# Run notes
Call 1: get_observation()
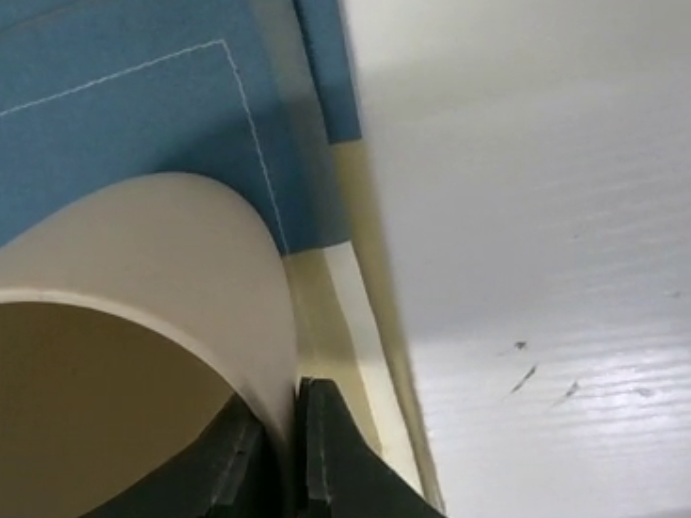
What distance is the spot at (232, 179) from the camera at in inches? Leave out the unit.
8.4
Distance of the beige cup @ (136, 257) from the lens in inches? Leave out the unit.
5.1
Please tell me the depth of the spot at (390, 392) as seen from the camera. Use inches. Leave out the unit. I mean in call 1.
9.0
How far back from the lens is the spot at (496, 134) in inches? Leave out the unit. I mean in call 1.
8.0
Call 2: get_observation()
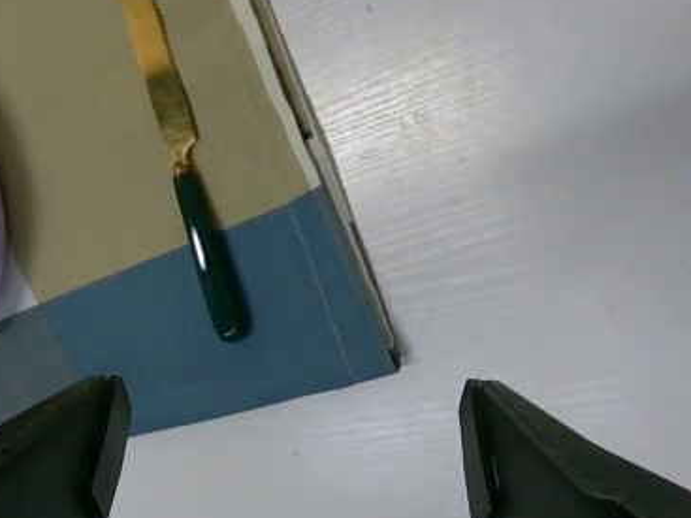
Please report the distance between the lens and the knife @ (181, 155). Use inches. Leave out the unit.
13.2
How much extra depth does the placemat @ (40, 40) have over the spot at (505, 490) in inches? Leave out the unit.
8.9
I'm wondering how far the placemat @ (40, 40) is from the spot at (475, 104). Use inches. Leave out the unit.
8.2
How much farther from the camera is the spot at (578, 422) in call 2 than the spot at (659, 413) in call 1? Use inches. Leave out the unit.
3.3
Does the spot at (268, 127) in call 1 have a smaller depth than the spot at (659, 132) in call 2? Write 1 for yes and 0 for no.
1
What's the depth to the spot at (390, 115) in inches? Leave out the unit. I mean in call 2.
11.9
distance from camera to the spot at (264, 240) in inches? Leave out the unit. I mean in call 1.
7.8
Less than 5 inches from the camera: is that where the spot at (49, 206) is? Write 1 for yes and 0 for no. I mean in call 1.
0
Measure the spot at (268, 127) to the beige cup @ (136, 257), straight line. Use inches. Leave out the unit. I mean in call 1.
3.4
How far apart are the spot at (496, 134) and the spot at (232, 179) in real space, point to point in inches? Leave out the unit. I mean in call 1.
2.9
